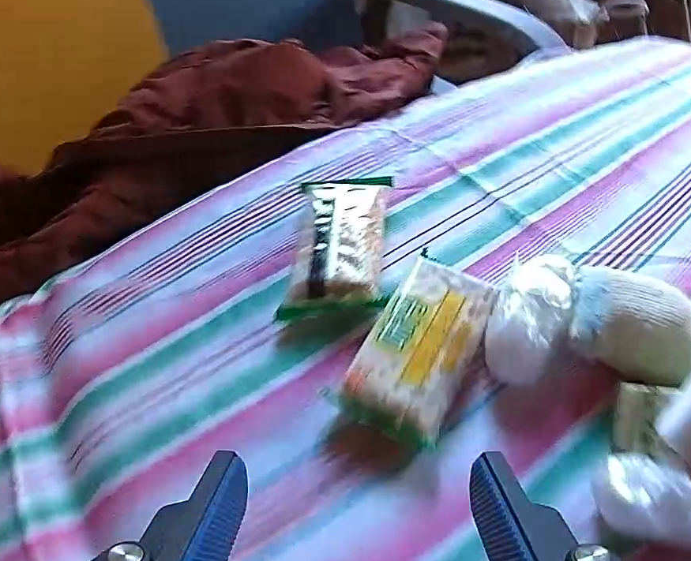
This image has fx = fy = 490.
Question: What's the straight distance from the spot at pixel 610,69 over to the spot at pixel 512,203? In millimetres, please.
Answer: Approx. 296 millimetres.

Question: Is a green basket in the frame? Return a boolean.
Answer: False

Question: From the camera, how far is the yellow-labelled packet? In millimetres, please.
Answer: Approx. 225 millimetres.

